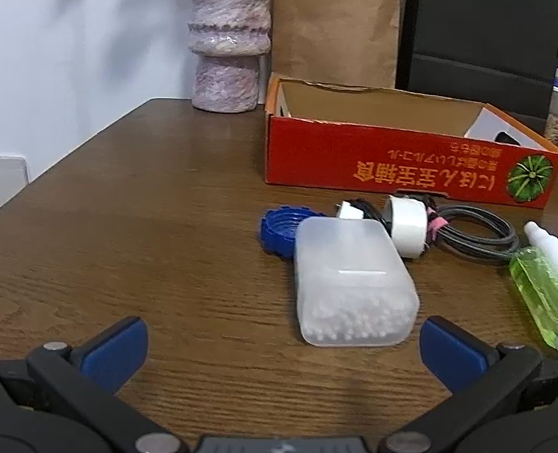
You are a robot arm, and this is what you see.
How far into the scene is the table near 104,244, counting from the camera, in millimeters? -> 317 millimeters.
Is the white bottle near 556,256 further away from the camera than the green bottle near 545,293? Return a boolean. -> True
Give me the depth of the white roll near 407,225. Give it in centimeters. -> 30.3 centimeters.
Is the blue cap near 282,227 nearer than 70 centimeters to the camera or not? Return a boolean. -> True
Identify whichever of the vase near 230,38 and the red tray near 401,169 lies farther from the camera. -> The vase.
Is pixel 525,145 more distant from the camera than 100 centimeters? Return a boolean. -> False
